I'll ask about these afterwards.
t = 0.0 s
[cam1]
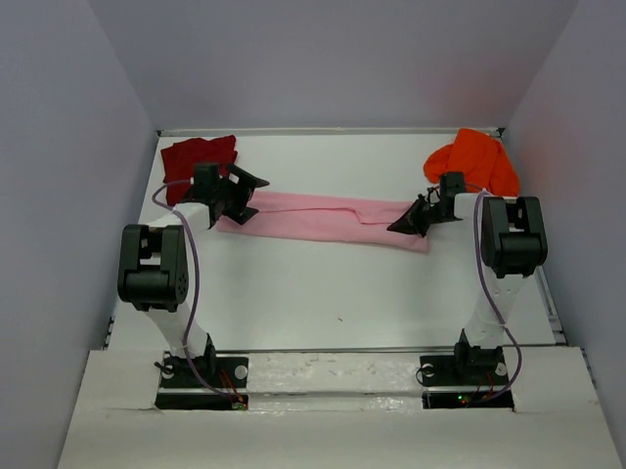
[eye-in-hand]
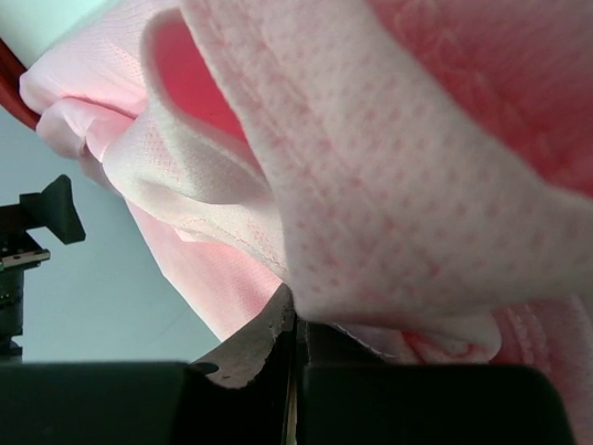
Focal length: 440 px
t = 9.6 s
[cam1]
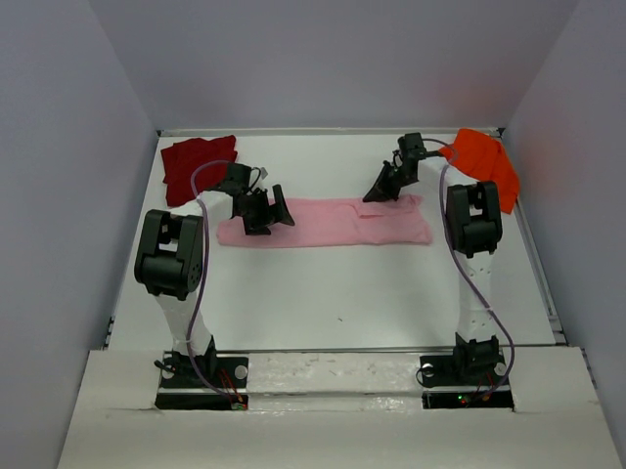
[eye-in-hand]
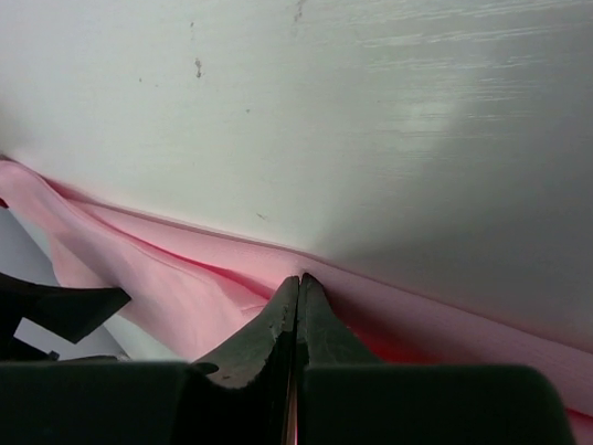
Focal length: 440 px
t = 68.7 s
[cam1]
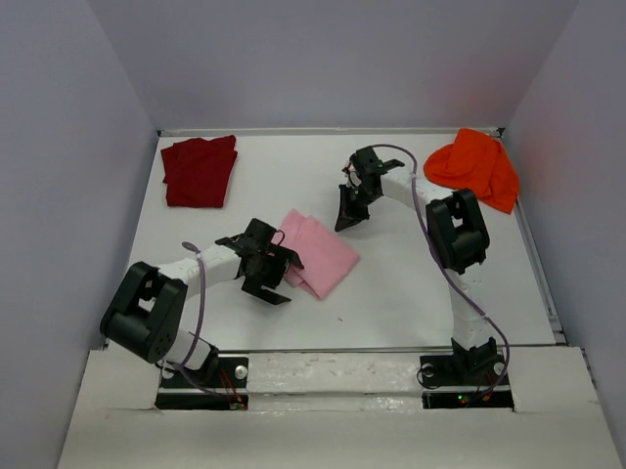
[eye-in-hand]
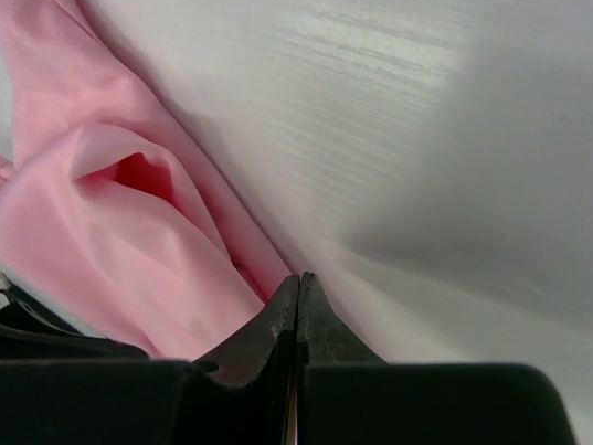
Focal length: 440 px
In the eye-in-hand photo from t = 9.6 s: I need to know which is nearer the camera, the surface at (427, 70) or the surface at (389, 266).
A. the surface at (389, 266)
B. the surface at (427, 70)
B
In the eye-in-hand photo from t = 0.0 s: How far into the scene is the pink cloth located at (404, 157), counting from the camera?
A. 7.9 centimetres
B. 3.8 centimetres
A
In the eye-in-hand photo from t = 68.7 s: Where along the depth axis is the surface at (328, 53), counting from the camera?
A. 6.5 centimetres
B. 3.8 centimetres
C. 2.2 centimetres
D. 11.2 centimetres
D
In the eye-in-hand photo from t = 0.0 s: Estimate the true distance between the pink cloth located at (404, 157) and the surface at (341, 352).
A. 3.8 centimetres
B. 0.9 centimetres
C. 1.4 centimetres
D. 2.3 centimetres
A
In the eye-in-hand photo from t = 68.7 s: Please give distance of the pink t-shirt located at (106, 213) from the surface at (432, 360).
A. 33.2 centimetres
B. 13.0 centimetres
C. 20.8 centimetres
B
